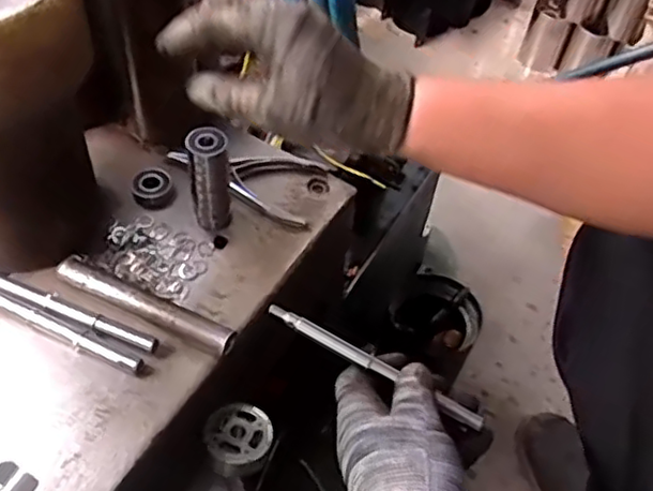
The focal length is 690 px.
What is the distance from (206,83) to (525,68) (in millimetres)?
1204

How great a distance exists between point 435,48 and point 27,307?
4.018 feet

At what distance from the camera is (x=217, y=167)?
1.726 feet

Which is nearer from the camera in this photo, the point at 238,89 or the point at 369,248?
the point at 238,89

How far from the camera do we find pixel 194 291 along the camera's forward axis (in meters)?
0.53

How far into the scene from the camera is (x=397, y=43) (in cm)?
153.1

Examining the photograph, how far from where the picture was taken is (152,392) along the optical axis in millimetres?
470

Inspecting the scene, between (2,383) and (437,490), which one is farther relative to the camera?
(2,383)

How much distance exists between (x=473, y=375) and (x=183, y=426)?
42.0 cm

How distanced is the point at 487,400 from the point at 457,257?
253mm

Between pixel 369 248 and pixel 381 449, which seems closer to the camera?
pixel 381 449

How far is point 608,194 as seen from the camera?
1.449 feet

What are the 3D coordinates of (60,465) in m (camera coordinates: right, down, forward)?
(-0.168, 0.139, 0.436)

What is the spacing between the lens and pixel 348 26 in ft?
2.14

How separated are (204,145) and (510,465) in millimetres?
642

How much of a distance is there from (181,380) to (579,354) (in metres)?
0.32

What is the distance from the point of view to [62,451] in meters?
0.44

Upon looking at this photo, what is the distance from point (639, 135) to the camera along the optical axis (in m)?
0.41

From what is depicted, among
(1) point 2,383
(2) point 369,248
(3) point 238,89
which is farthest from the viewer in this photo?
(2) point 369,248

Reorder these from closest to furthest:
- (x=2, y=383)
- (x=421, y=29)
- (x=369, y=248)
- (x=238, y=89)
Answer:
(x=238, y=89) → (x=2, y=383) → (x=369, y=248) → (x=421, y=29)

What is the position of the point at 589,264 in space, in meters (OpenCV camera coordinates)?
(0.207, 0.015, 0.543)

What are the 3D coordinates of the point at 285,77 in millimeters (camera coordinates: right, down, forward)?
(-25, -103, 421)

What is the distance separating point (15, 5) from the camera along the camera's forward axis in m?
0.37
